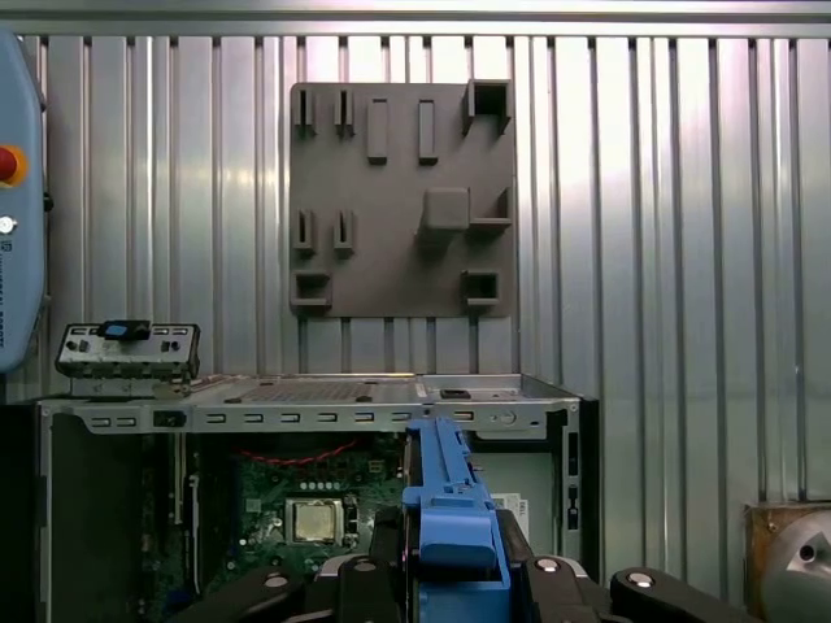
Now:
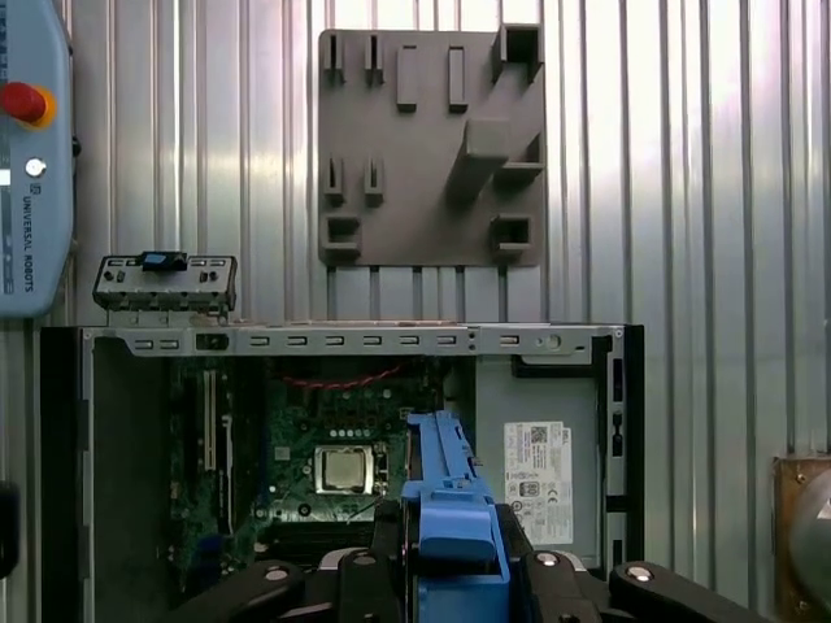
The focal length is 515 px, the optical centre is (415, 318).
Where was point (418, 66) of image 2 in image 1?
[388, 120]
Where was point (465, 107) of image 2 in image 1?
[435, 160]
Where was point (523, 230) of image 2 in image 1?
[492, 284]
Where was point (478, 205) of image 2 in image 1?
[448, 256]
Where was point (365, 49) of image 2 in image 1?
[335, 105]
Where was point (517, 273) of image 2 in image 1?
[488, 323]
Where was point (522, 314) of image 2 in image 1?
[493, 365]
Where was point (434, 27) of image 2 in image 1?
[405, 79]
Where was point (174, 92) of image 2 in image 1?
[147, 145]
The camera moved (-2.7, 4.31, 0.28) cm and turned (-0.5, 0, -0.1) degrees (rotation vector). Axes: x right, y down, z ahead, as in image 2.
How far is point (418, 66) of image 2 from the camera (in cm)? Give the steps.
In image 1: (388, 120)
Lens distortion: small
Without the rotation = (388, 120) rotated by (0.5, 0, 0.1) degrees = (388, 115)
Disparity in y = 115 - 66 = 49 px
Pixels from centre = 115 - 318 = -203 px
Depth = (focal length * move down - pixels from centre * move ahead) / disparity = (515 * 4.31 - (-203) * 0.28) / 49 = (2219.65 - (-56.84)) / 49 = 2276.49 / 49 = 46.5 cm
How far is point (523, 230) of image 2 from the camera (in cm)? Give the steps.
In image 1: (492, 284)
Lens distortion: small
Without the rotation = (492, 284) rotated by (0.5, 0, 0.1) degrees = (492, 280)
Disparity in y = 280 - 230 = 50 px
Pixels from centre = 280 - 318 = -38 px
Depth = (focal length * move down - pixels from centre * move ahead) / disparity = (515 * 4.31 - (-38) * 0.28) / 50 = (2219.65 - (-10.64)) / 50 = 2230.29 / 50 = 44.6 cm
